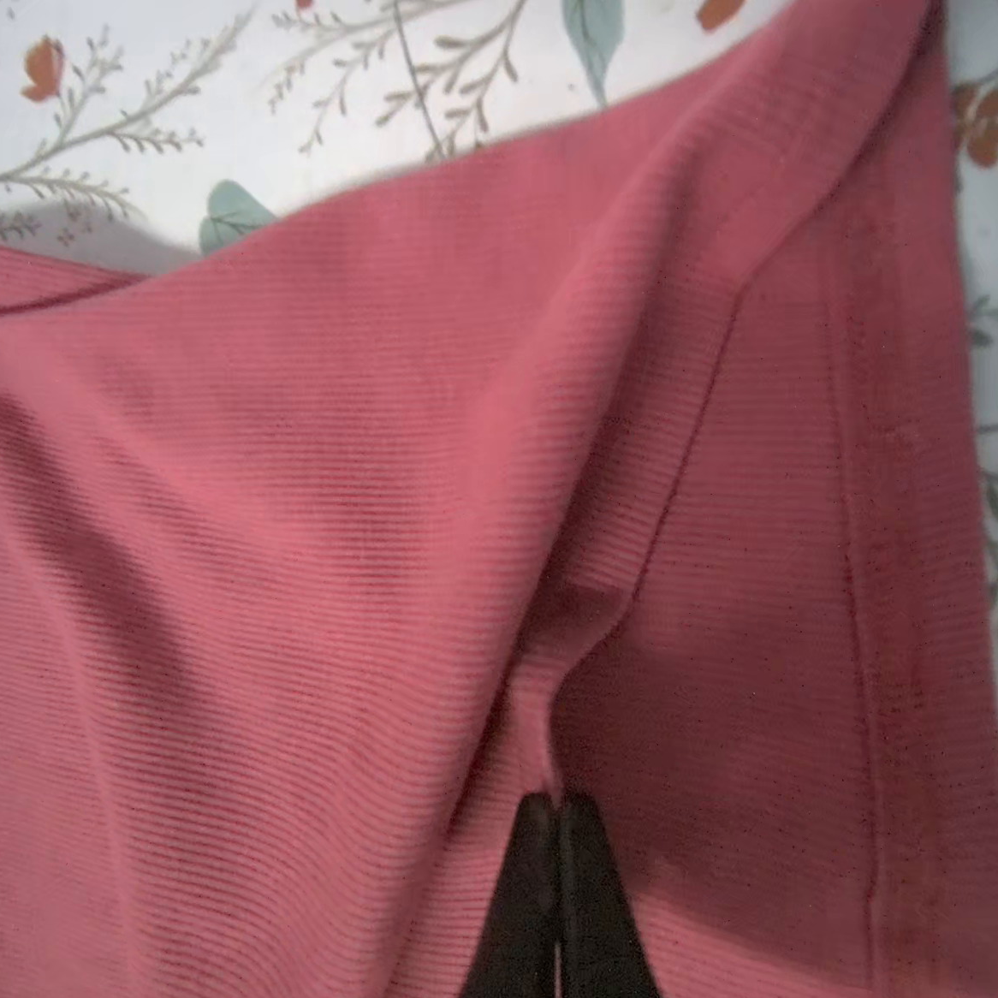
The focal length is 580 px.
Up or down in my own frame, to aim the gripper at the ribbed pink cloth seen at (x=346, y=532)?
up
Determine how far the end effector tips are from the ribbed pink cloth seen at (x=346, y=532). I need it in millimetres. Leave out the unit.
62
